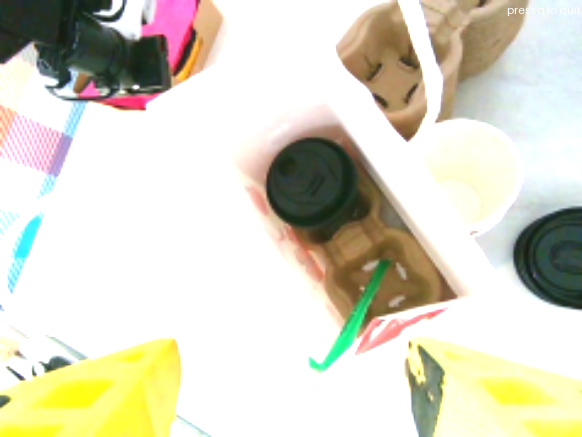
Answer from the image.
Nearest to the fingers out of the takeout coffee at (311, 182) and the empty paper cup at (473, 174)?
takeout coffee
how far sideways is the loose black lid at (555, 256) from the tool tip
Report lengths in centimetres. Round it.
25 to the right
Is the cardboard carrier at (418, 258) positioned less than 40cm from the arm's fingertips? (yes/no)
Yes
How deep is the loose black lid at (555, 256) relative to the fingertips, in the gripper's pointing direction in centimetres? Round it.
22
